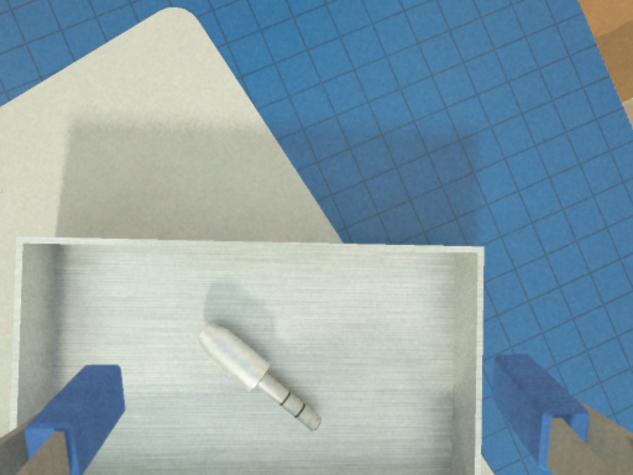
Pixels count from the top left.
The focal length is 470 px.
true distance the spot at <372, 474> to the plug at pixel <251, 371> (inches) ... 2.7
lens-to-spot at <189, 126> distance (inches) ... 7.6
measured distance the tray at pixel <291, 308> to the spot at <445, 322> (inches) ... 2.5
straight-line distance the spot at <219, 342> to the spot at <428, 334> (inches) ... 3.4
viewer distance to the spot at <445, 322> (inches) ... 7.7
